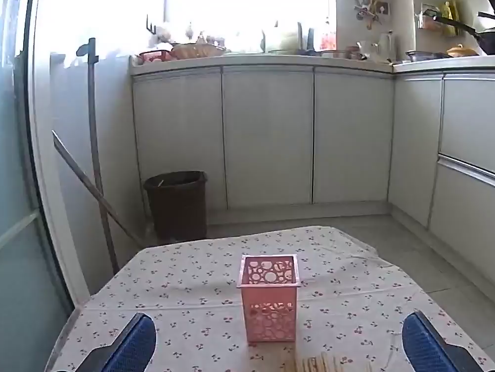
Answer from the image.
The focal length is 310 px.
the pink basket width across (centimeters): 6.8
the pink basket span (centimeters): 12.2
